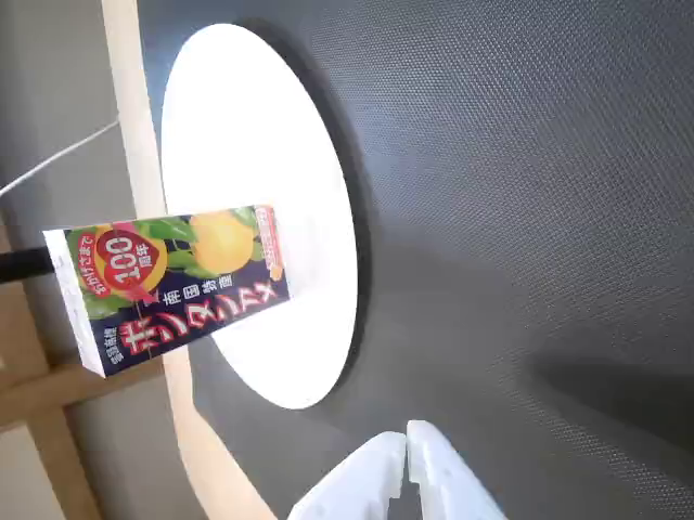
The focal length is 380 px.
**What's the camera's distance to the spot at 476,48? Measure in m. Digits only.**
0.09

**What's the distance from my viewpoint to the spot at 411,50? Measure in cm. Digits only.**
10

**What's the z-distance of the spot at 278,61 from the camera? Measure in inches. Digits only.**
5

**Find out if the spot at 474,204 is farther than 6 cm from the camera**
yep

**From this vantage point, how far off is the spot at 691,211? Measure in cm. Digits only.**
7

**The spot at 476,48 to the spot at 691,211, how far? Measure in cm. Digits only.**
6

